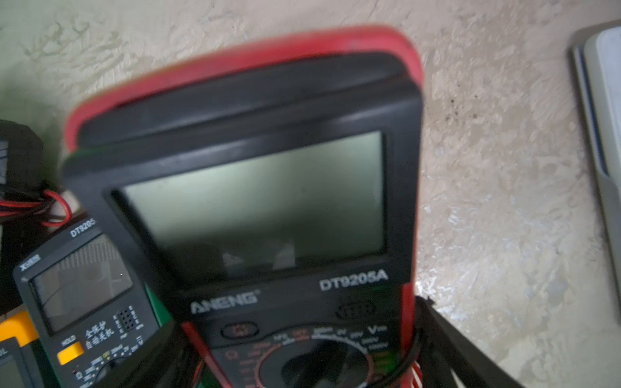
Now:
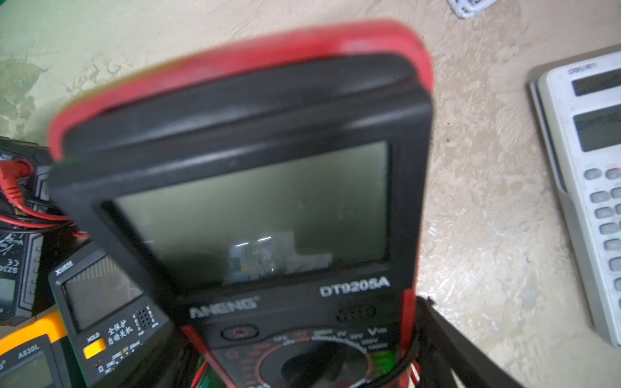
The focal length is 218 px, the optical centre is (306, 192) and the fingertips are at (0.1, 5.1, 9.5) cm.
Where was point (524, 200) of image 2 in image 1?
[557, 185]
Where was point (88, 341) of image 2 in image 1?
[63, 345]
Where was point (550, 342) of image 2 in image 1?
[576, 338]
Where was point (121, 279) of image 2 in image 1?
[101, 275]
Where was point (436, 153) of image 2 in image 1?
[460, 131]
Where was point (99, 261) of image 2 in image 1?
[71, 254]
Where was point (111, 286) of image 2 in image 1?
[88, 283]
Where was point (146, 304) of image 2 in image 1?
[129, 304]
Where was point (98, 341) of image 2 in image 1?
[74, 345]
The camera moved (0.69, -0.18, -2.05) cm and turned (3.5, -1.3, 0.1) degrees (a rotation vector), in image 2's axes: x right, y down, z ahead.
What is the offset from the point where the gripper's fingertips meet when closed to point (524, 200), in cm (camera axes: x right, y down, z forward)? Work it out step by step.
In image 1: (557, 185)
Lens distortion: small
Corrected for the turn = (557, 185) rotated by (-3.5, 1.3, -0.1) degrees = (569, 198)
Disparity in x = 569 - 524 = 45 px
Pixels from centre = 569 - 306 = 263 px
Depth = (focal length * move right - pixels from centre * move ahead) / disparity = (218 * 0.69 - 263 * (-2.05)) / 45 = (150.42 - (-539.15)) / 45 = 689.57 / 45 = 15.3 cm
Right of the camera = (x - centre x) * depth / focal length = (524 - 306) * 15.3 / 218 = 15.3 cm
Down from the camera = (y - centre y) * depth / focal length = (200 - 192) * 15.3 / 218 = 0.6 cm
Offset = (right, down, depth) - fingertips = (15.3, 0.6, 15.3) - (0.1, 5.1, 9.5) = (15.2, -4.5, 5.8) cm
Is that point where the fingertips would close? no
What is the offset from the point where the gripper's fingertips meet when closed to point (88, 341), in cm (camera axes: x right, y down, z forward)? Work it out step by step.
In image 1: (63, 345)
Lens distortion: small
Corrected for the turn = (63, 345) rotated by (-3.5, 1.3, -0.1) degrees = (63, 362)
Disparity in x = 63 - 88 = -25 px
Pixels from centre = 63 - 306 = -243 px
Depth = (focal length * move right - pixels from centre * move ahead) / disparity = (218 * 0.69 - (-243) * (-2.05)) / (-25) = (150.42 - 498.15) / (-25) = -347.73 / (-25) = 13.9 cm
Right of the camera: about -14.0 cm
Down from the camera: about 8.9 cm
Offset = (right, down, depth) - fingertips = (-14.0, 8.9, 13.9) - (0.1, 5.1, 9.5) = (-14.1, 3.8, 4.4) cm
Is that point where the fingertips would close? no
